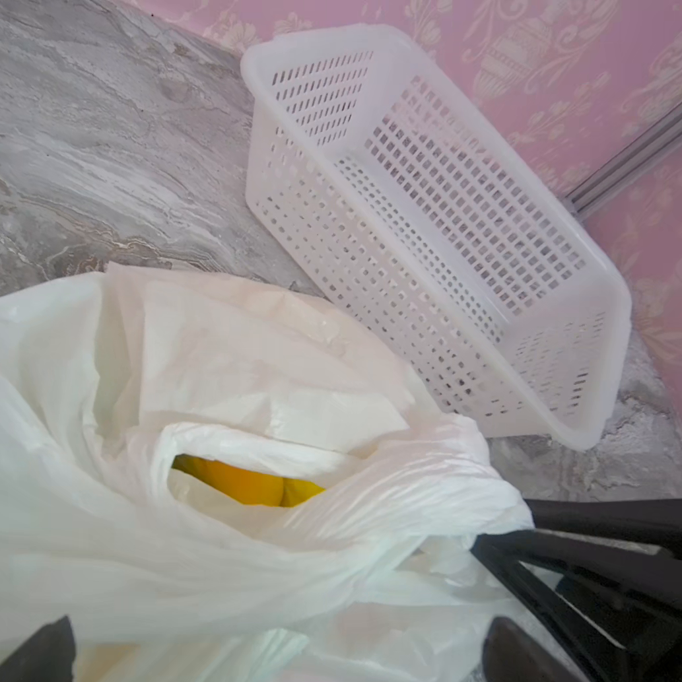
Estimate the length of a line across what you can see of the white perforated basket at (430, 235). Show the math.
Physical size ~ 34.7 cm
Edges: (261, 44), (602, 427)
Size in pixels = sqrt((602 - 261)**2 + (427 - 44)**2) = 513 px
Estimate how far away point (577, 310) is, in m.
0.451
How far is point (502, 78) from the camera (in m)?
0.594
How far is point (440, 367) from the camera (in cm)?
33.6
